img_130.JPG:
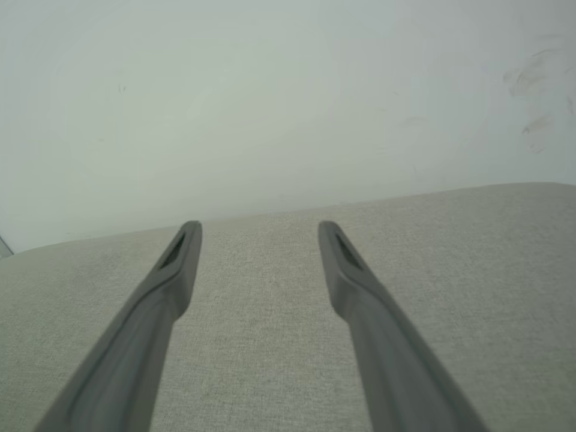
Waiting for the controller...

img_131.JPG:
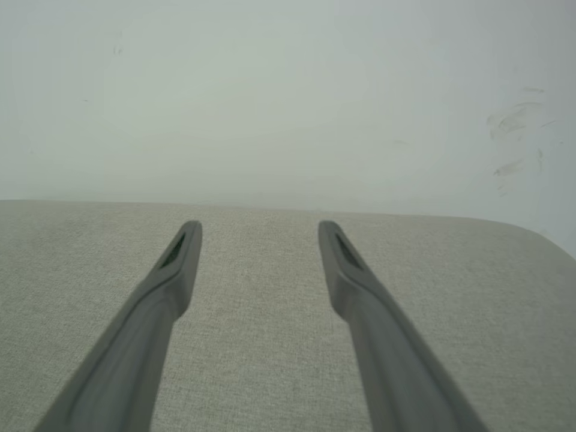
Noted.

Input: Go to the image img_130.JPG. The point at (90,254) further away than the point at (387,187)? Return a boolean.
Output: false
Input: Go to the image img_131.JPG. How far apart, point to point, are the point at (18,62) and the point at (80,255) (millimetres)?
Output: 538
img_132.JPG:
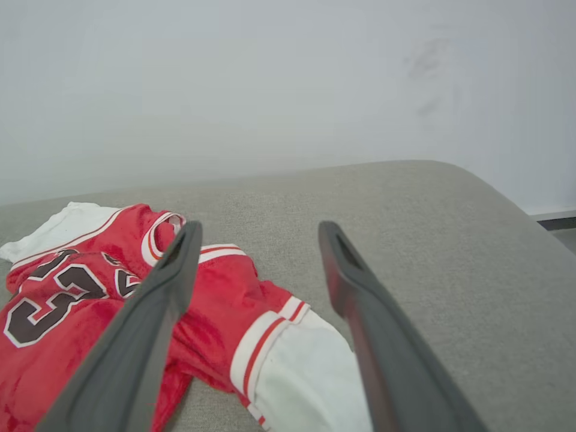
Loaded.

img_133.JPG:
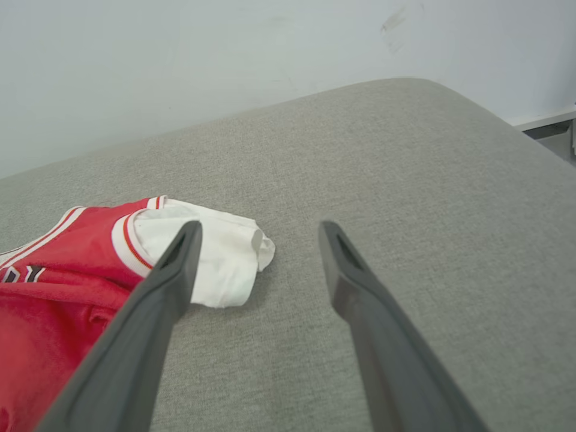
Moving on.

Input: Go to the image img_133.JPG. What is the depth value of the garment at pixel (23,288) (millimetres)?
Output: 164
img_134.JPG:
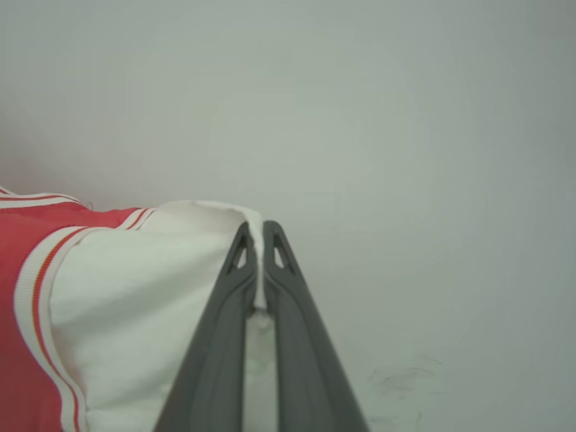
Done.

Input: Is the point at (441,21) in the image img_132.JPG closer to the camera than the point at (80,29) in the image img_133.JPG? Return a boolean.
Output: false
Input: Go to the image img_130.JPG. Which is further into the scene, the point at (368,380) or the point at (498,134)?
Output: point at (498,134)
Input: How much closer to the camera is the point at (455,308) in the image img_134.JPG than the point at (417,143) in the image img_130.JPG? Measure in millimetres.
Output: 212
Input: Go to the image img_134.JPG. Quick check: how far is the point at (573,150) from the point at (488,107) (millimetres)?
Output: 100
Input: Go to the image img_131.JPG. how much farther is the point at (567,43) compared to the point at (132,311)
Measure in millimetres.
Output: 423
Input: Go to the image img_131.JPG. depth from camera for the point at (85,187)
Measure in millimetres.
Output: 685
